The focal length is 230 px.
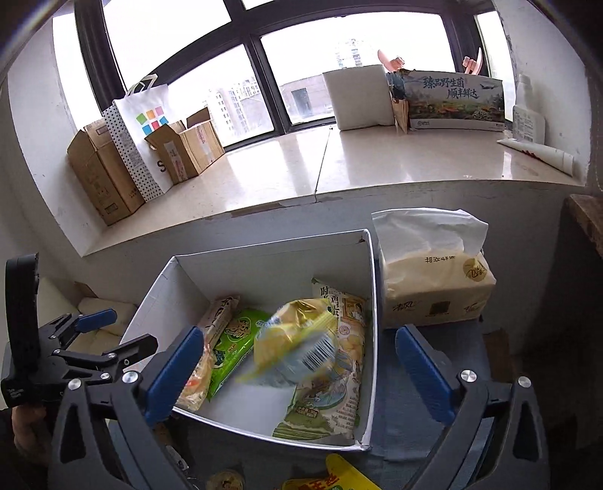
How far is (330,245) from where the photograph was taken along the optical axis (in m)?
0.257

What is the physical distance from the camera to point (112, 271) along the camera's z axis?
0.598m

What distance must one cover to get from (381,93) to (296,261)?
0.513 metres

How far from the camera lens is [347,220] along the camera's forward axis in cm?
32.8

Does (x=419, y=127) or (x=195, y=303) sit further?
(x=419, y=127)

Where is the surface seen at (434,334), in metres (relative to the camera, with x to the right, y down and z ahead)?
(0.171, 0.091, 0.241)

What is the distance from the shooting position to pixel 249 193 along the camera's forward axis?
1.282ft

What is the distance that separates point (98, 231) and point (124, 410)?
1.014 m

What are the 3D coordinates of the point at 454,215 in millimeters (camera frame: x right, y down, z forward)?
(160, -47, 193)

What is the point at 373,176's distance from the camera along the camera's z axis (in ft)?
1.011

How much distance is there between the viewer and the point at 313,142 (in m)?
0.540

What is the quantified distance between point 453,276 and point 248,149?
72.0cm

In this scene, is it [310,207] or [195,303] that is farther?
[195,303]

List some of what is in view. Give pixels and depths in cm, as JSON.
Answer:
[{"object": "yellow bag", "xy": [298, 339], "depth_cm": 18.3}, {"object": "tissue pack", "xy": [433, 287], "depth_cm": 20.9}]

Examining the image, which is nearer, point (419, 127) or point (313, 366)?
point (313, 366)

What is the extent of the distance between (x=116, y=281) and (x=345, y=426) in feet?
2.728

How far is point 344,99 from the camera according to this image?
49.5 cm

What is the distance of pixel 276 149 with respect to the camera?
58.3 centimetres
